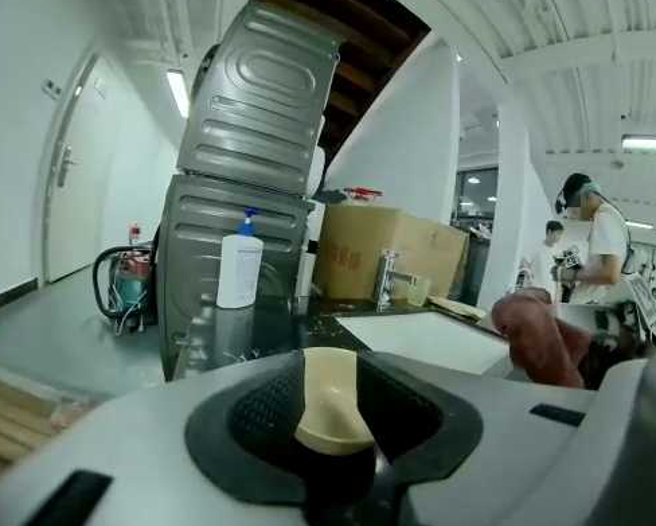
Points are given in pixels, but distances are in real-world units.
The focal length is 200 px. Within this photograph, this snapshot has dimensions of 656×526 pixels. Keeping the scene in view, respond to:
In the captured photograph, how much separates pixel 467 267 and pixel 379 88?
1821 mm

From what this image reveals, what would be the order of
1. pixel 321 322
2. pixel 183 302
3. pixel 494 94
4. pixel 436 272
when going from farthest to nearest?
pixel 494 94, pixel 436 272, pixel 183 302, pixel 321 322

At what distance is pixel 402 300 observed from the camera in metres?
0.71

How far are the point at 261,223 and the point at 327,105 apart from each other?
163.9 centimetres

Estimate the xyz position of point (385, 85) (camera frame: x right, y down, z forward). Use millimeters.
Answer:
(503, -1576, 1407)

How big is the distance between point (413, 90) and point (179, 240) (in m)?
1.96

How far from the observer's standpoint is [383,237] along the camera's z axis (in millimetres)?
704

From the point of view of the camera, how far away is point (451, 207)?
3.714 feet

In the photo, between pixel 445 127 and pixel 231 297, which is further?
pixel 445 127

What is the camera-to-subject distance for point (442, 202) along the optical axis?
110.2 centimetres

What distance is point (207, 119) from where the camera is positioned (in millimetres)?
541

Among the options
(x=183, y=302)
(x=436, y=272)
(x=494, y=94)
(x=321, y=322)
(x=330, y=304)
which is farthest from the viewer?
(x=494, y=94)

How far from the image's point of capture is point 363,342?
0.35 metres

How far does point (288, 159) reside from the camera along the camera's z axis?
2.298 feet

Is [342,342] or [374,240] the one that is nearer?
[342,342]

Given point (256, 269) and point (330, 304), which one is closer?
point (256, 269)

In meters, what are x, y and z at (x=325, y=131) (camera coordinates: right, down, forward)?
(-0.025, -1.357, 1.861)

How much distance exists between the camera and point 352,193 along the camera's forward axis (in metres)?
1.04

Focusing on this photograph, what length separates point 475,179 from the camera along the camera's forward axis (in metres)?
4.35

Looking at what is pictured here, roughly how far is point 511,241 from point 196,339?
204.4cm

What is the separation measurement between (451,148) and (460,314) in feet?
3.41

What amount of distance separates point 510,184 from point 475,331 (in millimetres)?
1674

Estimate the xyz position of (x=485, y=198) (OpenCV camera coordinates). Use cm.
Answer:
(390.6, -158.1, 411.8)
